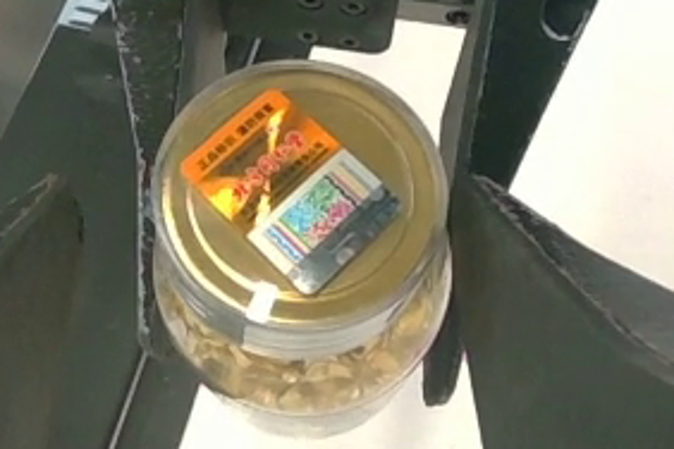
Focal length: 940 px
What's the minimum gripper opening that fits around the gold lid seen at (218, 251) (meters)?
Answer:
0.039
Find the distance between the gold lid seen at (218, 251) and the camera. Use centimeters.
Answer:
12.1
